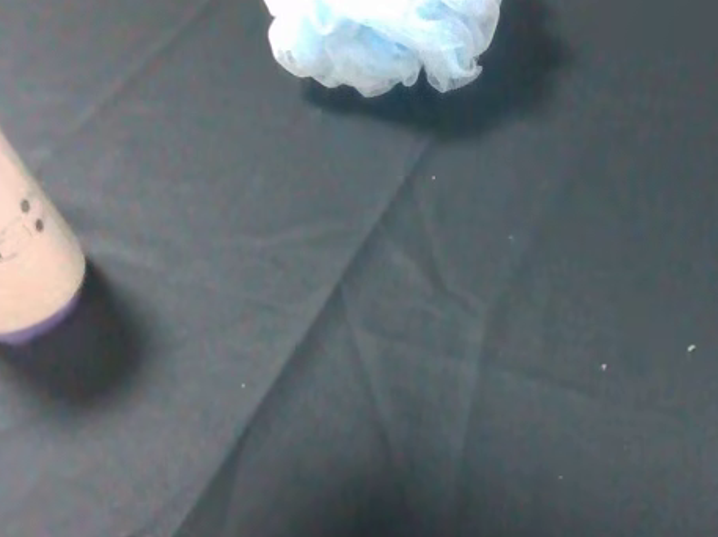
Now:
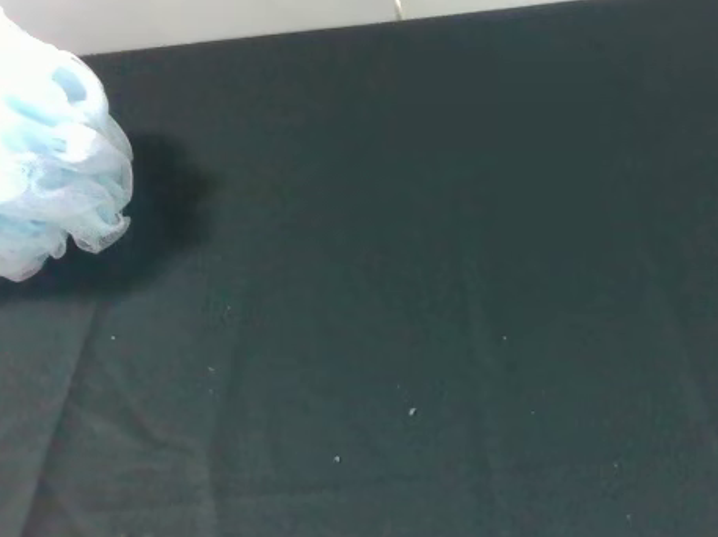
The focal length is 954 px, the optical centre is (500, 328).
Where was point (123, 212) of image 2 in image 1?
[477, 60]
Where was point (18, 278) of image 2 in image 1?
[366, 93]
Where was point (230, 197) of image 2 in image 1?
[578, 74]
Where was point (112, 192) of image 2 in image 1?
[474, 37]
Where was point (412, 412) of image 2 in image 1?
[690, 348]
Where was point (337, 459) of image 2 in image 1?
[603, 366]
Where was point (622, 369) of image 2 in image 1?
out of view
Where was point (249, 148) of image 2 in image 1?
[611, 29]
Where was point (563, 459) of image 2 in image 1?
out of view
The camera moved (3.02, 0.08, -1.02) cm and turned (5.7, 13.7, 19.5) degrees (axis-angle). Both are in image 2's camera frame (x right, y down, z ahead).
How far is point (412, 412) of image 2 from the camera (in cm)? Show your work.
Same point in image 1: (690, 348)
Lens distortion: small
Without the rotation = (690, 348) rotated by (-5.7, -13.7, -19.5) degrees = (476, 415)
Parallax in x = 476 - 412 = 64 px
Pixels from centre = 476 - 500 = -24 px
Depth = (focal length * move right - pixels from centre * move ahead) / parallax = (954 * 3.02 - (-24) * (-1.02)) / 64 = (2881.08 - 24.48) / 64 = 2856.6 / 64 = 44.6 cm
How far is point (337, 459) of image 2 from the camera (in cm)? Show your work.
Same point in image 1: (603, 366)
Lens distortion: small
Without the rotation = (603, 366) rotated by (-5.7, -13.7, -19.5) degrees = (401, 462)
Parallax in x = 401 - 337 = 64 px
Pixels from centre = 401 - 500 = -99 px
Depth = (focal length * move right - pixels from centre * move ahead) / parallax = (954 * 3.02 - (-99) * (-1.02)) / 64 = (2881.08 - 100.98) / 64 = 2780.1 / 64 = 43.4 cm
